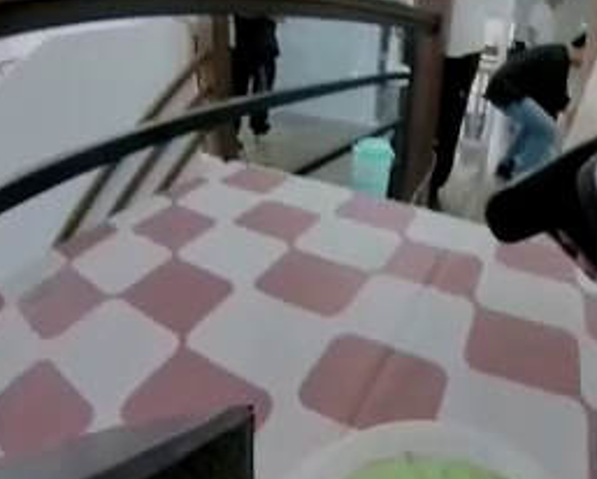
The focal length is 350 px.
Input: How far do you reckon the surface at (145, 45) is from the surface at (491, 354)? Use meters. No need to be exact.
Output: ~2.30 meters
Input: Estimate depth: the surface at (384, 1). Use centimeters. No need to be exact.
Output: ~87 centimeters
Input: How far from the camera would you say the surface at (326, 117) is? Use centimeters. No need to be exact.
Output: ~404 centimeters
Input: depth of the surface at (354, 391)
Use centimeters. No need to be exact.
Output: ~22 centimeters
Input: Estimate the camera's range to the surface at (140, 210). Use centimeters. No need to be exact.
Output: ~45 centimeters
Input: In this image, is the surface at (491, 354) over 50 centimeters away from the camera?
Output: No
